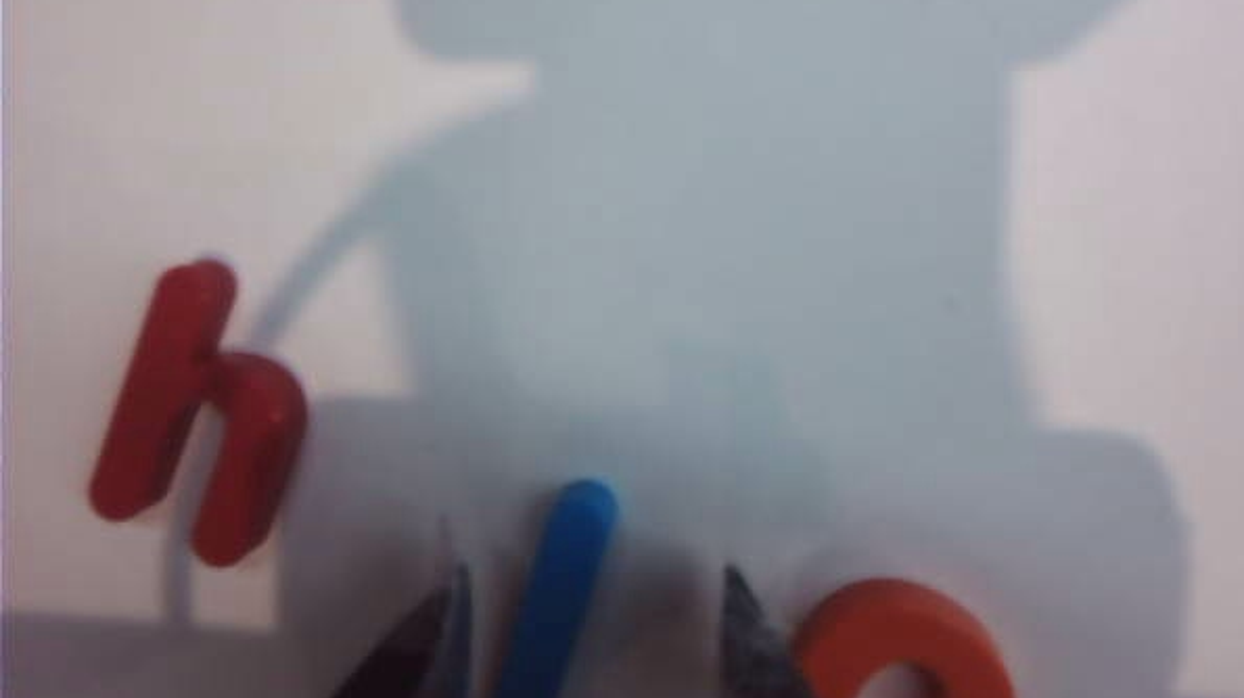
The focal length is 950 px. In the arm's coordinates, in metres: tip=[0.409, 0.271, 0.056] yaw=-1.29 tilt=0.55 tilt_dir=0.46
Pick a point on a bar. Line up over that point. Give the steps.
Bar: at (555, 600)
Going straight down, the gripper lands at: (609, 556)
Gap right in the image ≈ -0.007 m
Gap up in the image ≈ -0.005 m
Image right, in the arm's axes = (cos(yaw), sin(yaw)) = (cos(-1.29), sin(-1.29)) = (0.277, -0.961)
Image up, in the arm's axes = (-sin(yaw), cos(yaw)) = (0.961, 0.277)
Move = gap right · image right + gap up · image up = -0.007 · (0.277, -0.961) + (-0.005) · (0.961, 0.277) = (-0.007, 0.005) m
Target = tip + move = (0.409, 0.271) + (-0.007, 0.005) = (0.402, 0.276) m
Distance to move = √((-0.007)² + 0.005²) = 0.009 m
Lined up before moving (within 0.02 m)? 0.009 < 0.02, so yes
